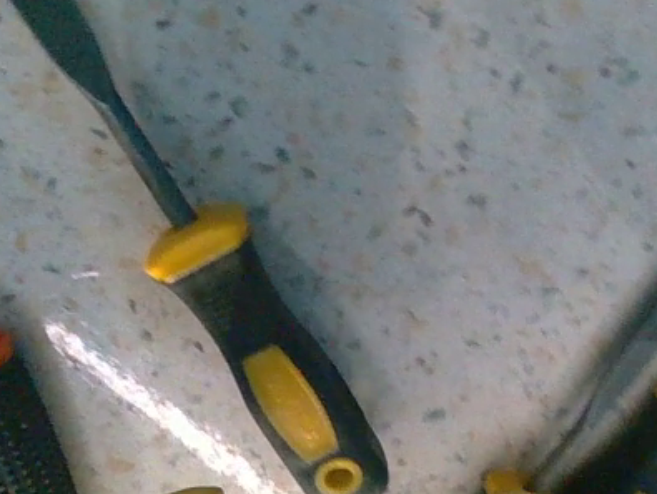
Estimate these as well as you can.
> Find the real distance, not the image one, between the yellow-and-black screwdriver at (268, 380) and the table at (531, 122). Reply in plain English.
Taking depth into account, the yellow-and-black screwdriver at (268, 380) and the table at (531, 122) are 6.0 cm apart.
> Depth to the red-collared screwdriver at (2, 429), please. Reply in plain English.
In this image, the depth of the red-collared screwdriver at (2, 429) is roughly 10.5 cm.
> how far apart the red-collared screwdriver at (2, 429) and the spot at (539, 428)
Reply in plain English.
distance from the red-collared screwdriver at (2, 429) to the spot at (539, 428) is roughly 10.0 cm
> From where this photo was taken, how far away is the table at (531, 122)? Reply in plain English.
Relative to the camera, the table at (531, 122) sits at a depth of 10.6 cm.
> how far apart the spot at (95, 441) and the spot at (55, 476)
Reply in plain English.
The distance of the spot at (95, 441) from the spot at (55, 476) is about 0.9 cm.
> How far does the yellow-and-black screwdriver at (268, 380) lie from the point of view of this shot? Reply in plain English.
The camera's distance to the yellow-and-black screwdriver at (268, 380) comes out to 10.3 cm.
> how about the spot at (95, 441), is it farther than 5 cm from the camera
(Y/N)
Y
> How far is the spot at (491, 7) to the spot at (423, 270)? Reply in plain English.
Going straight from the spot at (491, 7) to the spot at (423, 270) covers 4.4 cm.
